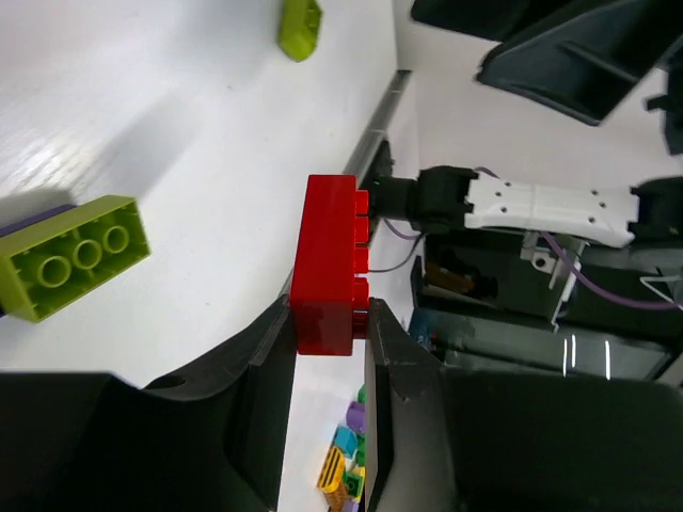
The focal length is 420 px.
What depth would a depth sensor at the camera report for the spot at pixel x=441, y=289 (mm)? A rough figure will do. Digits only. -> 4540
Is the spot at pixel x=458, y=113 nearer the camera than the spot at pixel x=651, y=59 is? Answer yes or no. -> No.
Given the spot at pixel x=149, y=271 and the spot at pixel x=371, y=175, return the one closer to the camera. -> spot at pixel x=149, y=271
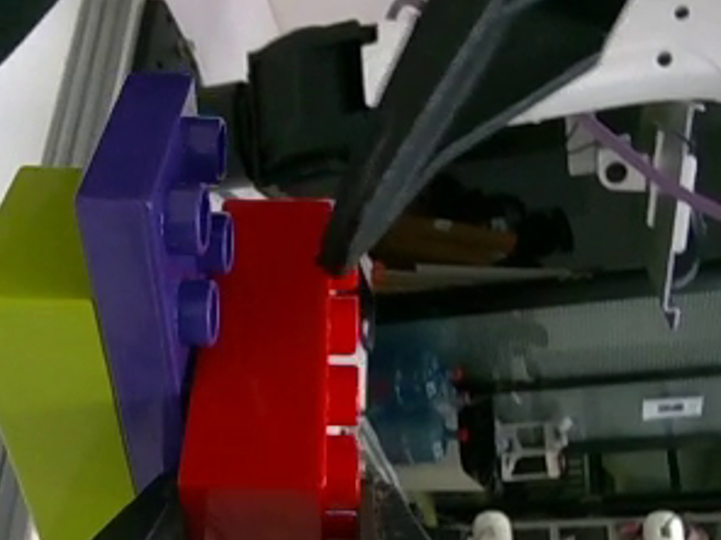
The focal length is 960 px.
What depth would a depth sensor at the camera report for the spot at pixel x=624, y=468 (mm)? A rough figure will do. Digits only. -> 5343
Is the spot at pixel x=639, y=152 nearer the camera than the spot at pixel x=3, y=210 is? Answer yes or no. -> No.
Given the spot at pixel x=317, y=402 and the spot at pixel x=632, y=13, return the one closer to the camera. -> spot at pixel x=317, y=402
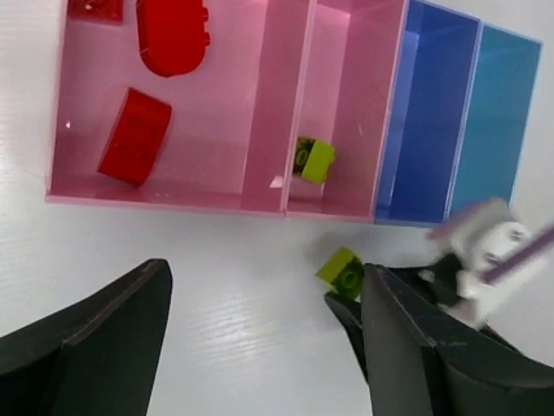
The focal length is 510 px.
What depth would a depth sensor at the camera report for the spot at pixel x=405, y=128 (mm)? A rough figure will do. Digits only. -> 461
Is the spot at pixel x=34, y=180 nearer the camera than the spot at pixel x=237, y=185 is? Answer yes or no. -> Yes.
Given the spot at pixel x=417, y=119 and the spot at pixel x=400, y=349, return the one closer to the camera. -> spot at pixel x=400, y=349
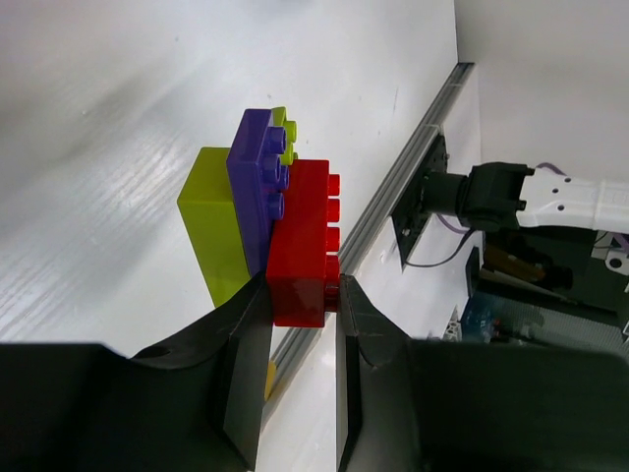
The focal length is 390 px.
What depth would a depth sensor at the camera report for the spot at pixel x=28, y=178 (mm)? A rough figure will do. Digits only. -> 184
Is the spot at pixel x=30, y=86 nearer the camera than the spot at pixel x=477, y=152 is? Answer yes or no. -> Yes.
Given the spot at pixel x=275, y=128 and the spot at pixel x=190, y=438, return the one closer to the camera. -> spot at pixel x=190, y=438
